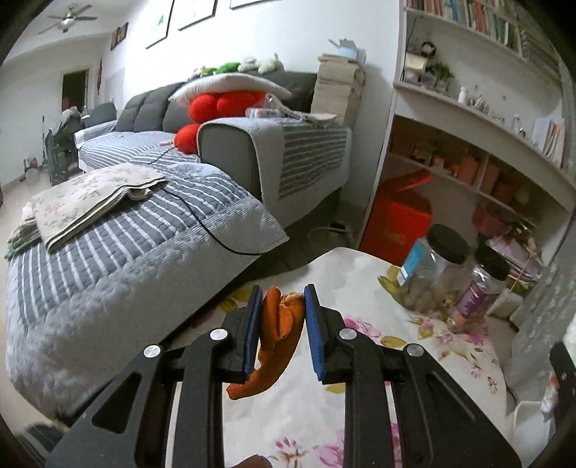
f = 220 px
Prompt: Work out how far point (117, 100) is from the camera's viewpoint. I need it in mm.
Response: 2080 mm

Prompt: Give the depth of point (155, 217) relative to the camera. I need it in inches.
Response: 13 in

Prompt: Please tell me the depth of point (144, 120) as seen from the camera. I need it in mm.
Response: 1441 mm

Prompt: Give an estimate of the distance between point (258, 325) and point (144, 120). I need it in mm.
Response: 2098 mm

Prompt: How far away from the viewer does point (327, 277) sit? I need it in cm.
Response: 45 cm

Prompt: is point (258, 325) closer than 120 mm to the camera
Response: yes

